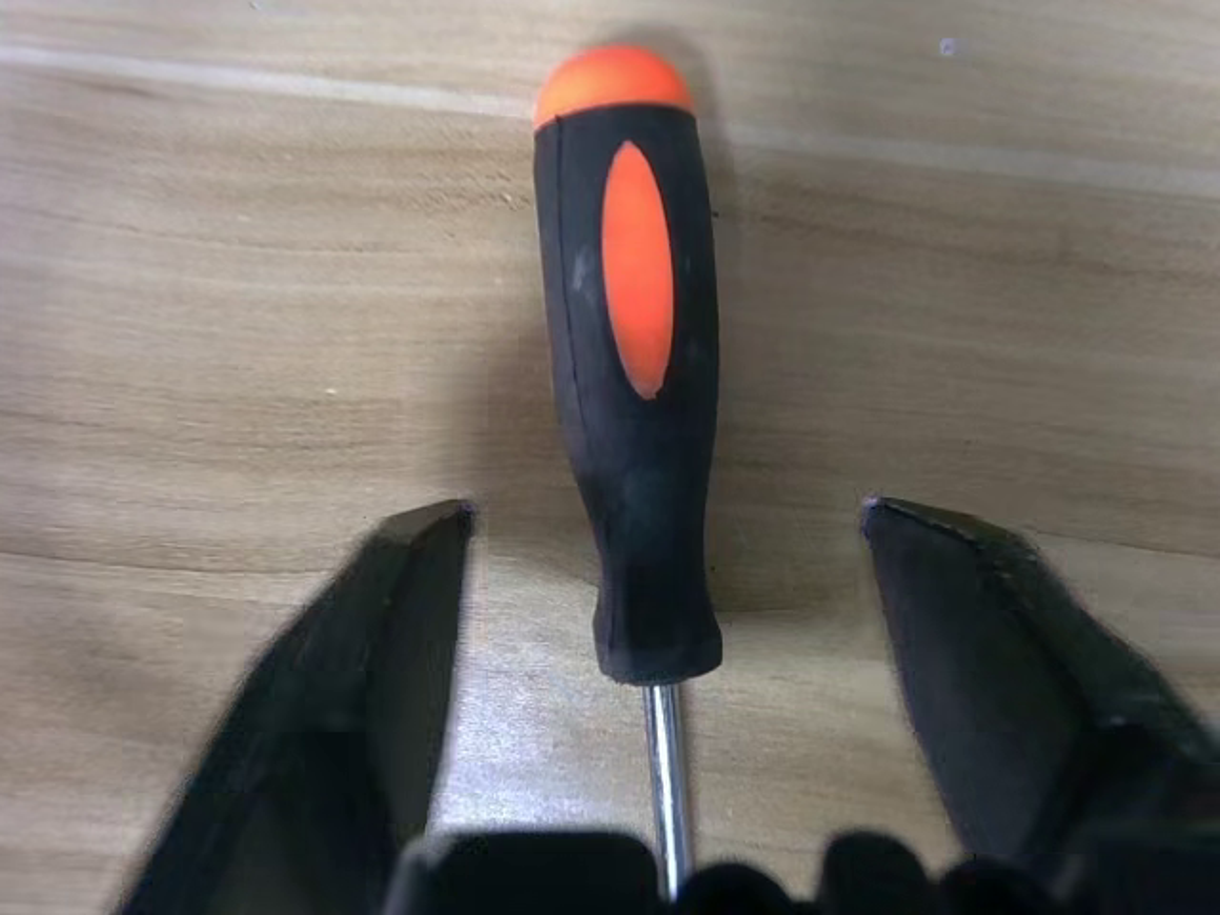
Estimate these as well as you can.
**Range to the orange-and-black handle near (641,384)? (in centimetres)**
I'd say 10.3 centimetres.

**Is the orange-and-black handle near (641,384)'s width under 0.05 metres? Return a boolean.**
true

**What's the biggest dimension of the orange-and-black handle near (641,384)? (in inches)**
Maybe 3.5 inches.

